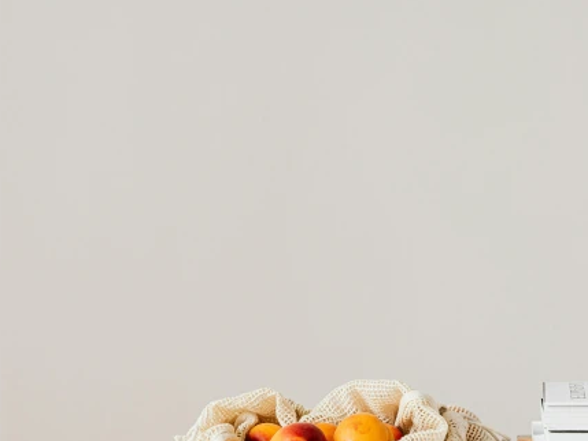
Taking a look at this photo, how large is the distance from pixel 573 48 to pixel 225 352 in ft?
4.46

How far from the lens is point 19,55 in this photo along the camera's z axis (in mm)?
3044

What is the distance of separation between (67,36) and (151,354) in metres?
0.97

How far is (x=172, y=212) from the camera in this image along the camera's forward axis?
2.99m

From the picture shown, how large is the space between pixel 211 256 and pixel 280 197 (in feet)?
0.87

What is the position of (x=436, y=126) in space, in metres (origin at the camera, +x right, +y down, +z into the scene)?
(0.42, -0.28, 2.92)

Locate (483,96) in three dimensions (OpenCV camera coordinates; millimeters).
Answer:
(555, -365, 2911)

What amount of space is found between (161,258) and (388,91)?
2.73 feet

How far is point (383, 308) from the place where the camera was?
9.60ft

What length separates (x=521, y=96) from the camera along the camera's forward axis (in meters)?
2.90

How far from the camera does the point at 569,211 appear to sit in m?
2.88

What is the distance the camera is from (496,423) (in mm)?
2881

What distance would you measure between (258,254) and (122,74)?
661mm

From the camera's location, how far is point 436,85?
2.92 m

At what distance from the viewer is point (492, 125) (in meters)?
2.90

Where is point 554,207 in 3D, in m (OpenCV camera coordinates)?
(0.76, -0.04, 2.88)

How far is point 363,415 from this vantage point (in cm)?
134

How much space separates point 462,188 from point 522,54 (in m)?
0.43
